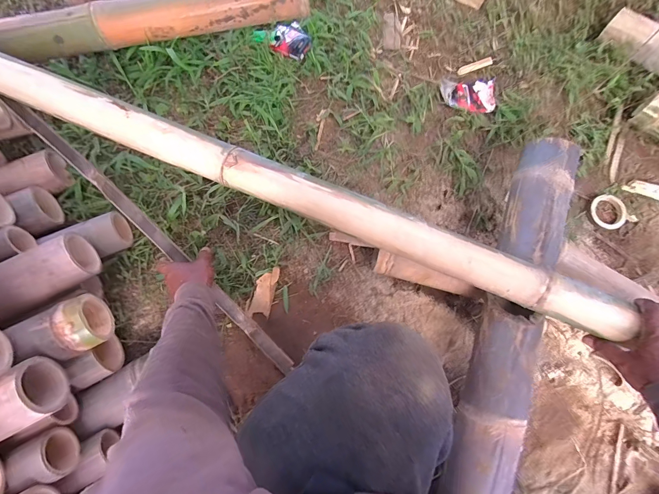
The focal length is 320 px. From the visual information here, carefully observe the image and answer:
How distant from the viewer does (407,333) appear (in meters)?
0.287

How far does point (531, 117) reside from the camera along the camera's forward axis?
0.773m

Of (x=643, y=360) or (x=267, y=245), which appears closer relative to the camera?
(x=643, y=360)

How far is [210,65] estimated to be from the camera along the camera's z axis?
2.584ft

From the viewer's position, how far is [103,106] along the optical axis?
540 mm

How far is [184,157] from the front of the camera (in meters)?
0.544

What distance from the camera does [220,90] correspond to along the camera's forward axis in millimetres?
773

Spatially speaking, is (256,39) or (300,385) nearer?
(300,385)

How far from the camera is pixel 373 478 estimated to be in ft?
0.778

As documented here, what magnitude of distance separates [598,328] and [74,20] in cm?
112.0

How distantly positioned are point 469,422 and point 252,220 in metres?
0.560

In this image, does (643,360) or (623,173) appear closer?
(643,360)

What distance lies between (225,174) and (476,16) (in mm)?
826

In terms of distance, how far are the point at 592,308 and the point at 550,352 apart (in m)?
0.240

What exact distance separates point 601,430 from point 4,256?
1.144 meters

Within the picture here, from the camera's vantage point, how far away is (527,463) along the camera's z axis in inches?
23.66

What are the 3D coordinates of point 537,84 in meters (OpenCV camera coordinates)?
(0.525, -0.411, 0.804)

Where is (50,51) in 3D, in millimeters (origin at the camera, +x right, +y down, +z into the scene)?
(-602, -421, 688)

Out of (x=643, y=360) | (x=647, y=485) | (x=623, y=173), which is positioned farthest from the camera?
(x=623, y=173)

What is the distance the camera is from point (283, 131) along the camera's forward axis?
29.80 inches

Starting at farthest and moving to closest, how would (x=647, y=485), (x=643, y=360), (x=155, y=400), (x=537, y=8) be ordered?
1. (x=537, y=8)
2. (x=647, y=485)
3. (x=643, y=360)
4. (x=155, y=400)

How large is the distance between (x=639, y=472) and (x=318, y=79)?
1.071 m

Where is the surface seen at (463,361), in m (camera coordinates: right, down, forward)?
(0.266, 0.227, 0.633)
